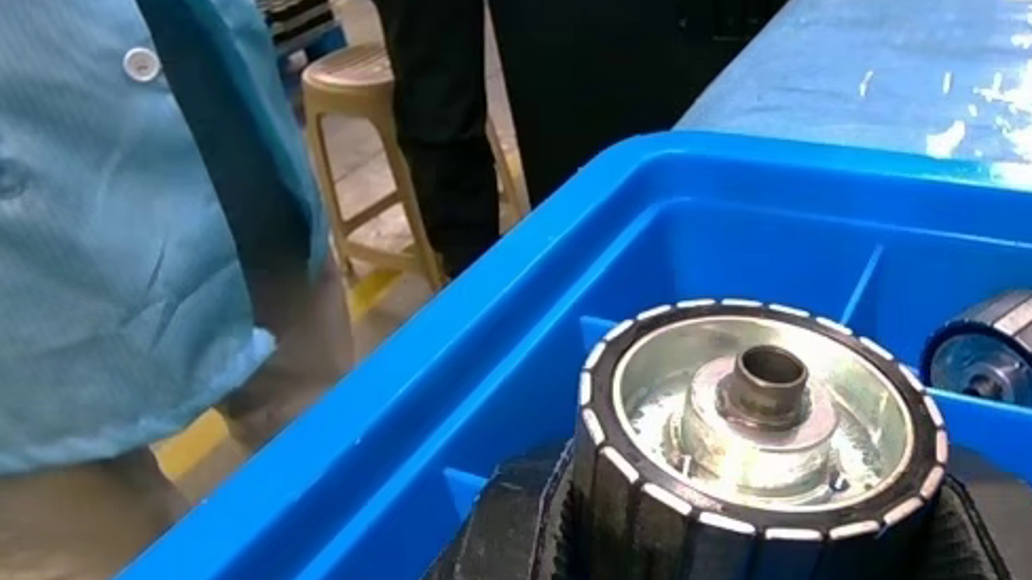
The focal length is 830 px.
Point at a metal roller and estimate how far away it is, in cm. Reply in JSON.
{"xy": [760, 454], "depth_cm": 7.7}
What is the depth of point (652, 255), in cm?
20.1
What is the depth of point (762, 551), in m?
0.073
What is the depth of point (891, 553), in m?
0.078
